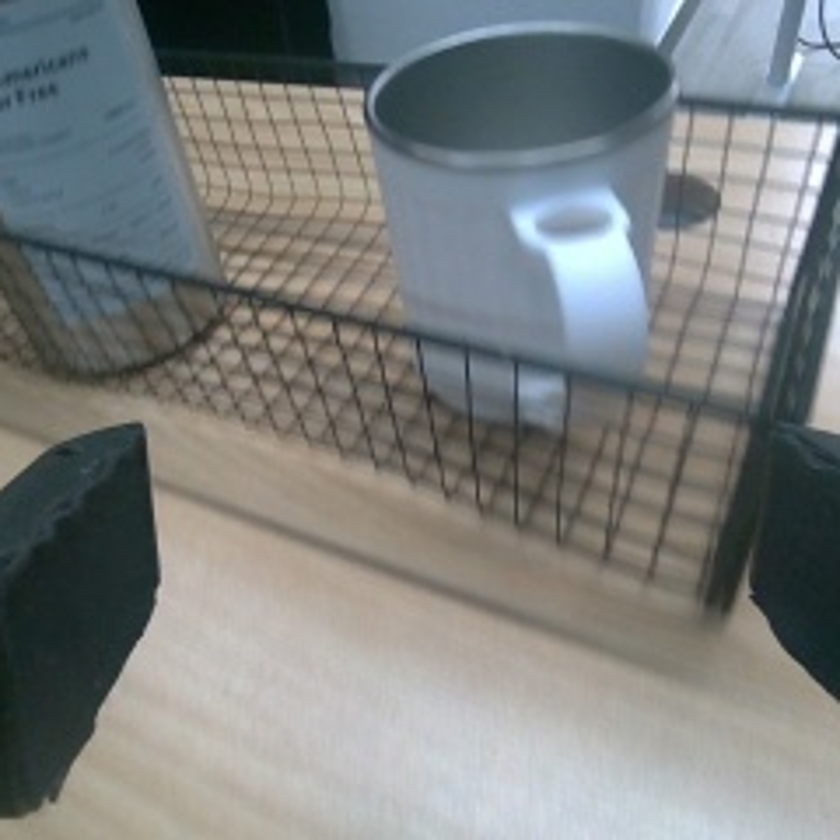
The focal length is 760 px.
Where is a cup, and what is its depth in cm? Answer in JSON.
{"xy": [519, 113], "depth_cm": 25.2}
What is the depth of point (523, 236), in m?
0.185
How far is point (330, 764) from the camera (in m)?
0.193
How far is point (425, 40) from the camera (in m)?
1.838
